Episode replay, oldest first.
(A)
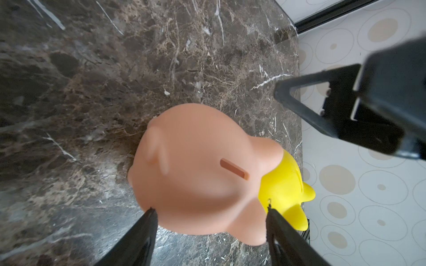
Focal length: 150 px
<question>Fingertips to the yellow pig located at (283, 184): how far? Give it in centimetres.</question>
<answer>13.0</answer>
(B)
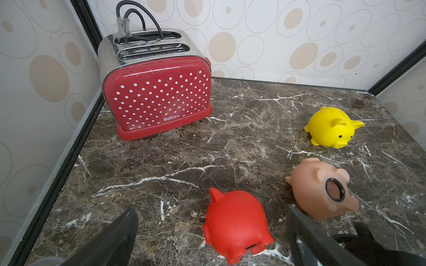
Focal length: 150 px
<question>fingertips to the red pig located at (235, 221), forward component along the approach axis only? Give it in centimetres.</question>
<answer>9.7</answer>
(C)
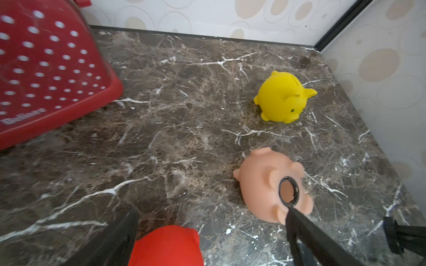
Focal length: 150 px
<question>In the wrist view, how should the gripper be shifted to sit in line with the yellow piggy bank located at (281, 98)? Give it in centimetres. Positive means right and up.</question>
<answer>15.9, 0.1</answer>
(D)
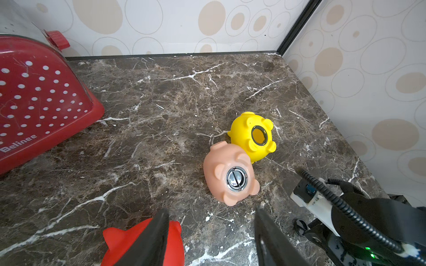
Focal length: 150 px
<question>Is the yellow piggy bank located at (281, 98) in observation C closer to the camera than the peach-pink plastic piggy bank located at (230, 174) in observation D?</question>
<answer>No</answer>
